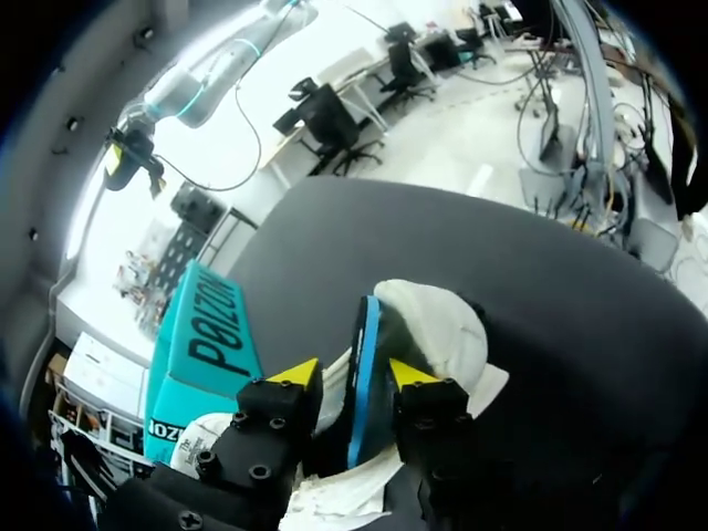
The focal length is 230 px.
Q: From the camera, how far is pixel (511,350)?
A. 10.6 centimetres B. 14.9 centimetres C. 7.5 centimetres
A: B.
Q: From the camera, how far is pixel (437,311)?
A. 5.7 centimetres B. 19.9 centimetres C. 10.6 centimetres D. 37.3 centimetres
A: C.
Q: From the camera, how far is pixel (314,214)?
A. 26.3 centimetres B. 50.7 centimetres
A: B.
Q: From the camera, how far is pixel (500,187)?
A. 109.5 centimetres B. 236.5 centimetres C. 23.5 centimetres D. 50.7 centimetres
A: A.
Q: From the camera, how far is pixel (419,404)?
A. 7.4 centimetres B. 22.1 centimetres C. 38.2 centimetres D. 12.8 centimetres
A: A.
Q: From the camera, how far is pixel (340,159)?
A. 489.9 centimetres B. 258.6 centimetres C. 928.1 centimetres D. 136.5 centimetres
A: B.
